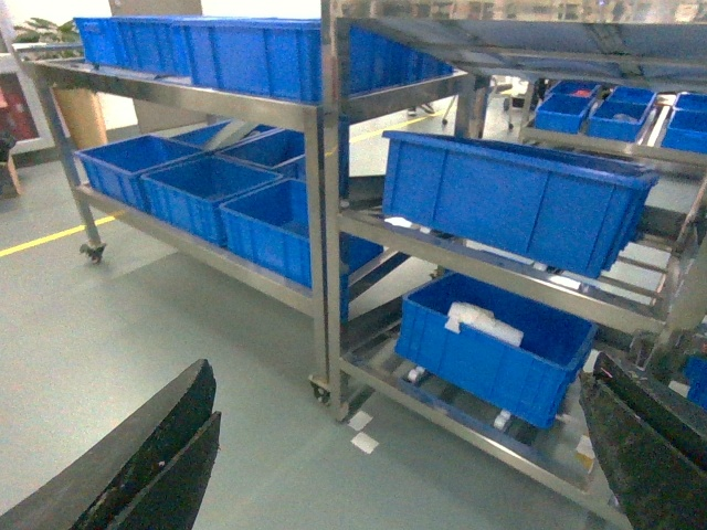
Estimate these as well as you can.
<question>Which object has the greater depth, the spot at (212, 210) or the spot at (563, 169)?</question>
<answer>spot at (212, 210)</answer>
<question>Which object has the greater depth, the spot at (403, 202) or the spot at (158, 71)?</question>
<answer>spot at (158, 71)</answer>
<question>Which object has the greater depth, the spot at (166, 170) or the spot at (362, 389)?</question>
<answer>spot at (166, 170)</answer>
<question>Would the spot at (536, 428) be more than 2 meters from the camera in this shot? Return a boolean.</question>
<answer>false</answer>
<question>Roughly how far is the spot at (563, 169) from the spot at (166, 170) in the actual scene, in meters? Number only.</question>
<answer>1.44</answer>
